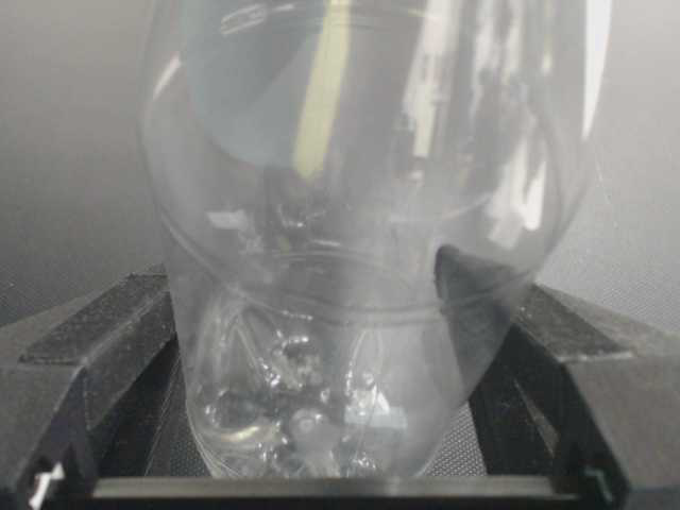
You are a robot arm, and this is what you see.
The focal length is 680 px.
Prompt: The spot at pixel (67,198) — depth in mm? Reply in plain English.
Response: 173 mm from the camera.

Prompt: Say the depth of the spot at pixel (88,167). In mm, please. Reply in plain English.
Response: Its depth is about 178 mm.

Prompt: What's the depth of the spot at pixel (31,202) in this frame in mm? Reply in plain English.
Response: About 171 mm.

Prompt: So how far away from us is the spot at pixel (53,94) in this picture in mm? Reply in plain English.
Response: Estimated at 186 mm.

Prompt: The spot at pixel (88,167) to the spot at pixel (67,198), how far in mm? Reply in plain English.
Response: The distance is about 11 mm.

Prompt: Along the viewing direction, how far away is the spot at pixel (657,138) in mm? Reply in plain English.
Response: It's about 195 mm away.

